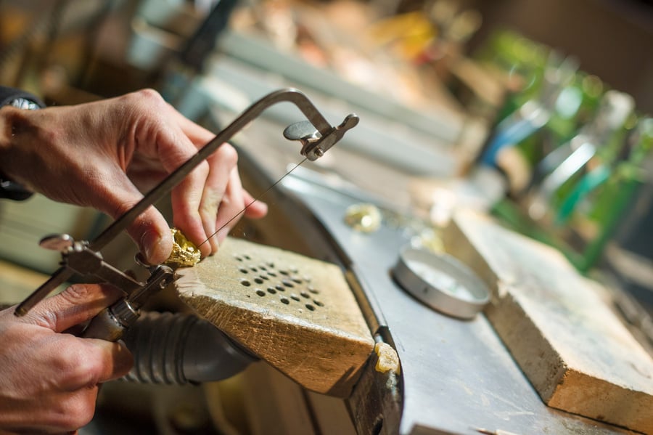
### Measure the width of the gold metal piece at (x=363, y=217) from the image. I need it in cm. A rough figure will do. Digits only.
3

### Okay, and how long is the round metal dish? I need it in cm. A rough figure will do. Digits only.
6

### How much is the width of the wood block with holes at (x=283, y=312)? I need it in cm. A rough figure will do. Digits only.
6

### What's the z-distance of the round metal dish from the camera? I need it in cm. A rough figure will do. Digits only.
57

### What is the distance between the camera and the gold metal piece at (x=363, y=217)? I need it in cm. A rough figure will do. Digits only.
63

